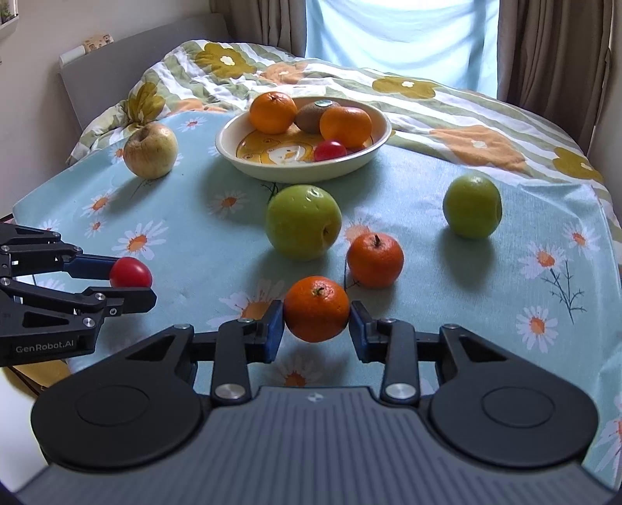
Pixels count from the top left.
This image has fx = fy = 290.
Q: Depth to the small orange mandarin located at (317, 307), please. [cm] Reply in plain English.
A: That's 12.6 centimeters.
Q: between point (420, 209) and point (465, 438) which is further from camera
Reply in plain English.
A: The farther one is point (420, 209).
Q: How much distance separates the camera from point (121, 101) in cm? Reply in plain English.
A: The camera is 103.7 centimeters from point (121, 101).
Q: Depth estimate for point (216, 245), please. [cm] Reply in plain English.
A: It's 23.6 centimeters away.
